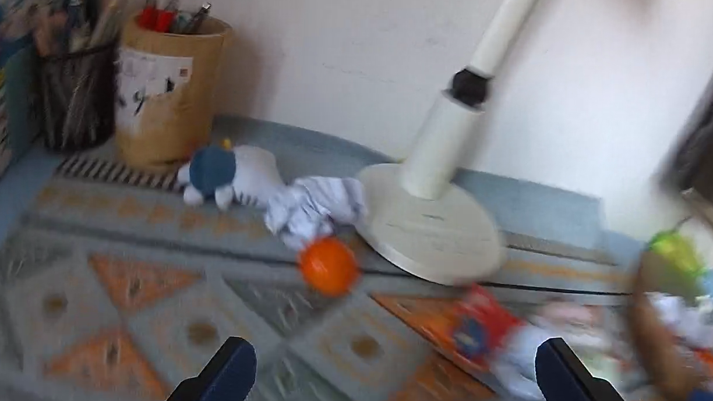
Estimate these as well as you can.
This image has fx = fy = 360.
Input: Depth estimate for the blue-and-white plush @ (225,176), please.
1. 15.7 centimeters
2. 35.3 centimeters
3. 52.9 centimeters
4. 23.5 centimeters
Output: 4. 23.5 centimeters
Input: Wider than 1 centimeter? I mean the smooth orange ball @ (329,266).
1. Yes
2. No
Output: 1. Yes
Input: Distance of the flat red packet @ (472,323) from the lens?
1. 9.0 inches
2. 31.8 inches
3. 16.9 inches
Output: 1. 9.0 inches
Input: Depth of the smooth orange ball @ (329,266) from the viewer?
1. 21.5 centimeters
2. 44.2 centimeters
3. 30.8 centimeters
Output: 1. 21.5 centimeters
